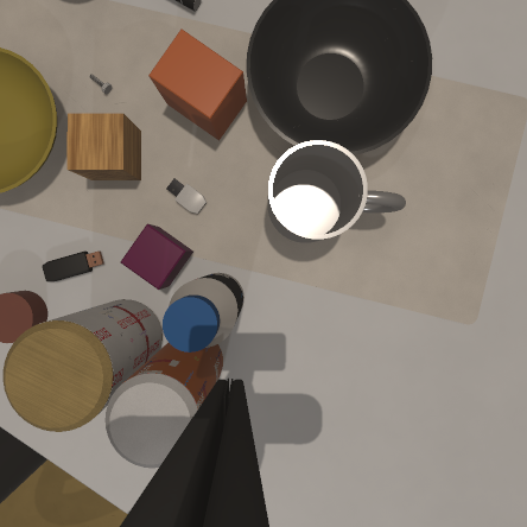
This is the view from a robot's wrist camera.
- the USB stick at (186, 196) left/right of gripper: left
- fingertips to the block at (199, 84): 235 mm
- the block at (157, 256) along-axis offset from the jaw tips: 173 mm
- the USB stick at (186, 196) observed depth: 347 mm
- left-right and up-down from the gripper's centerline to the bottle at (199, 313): 22 mm to the left and 17 mm up
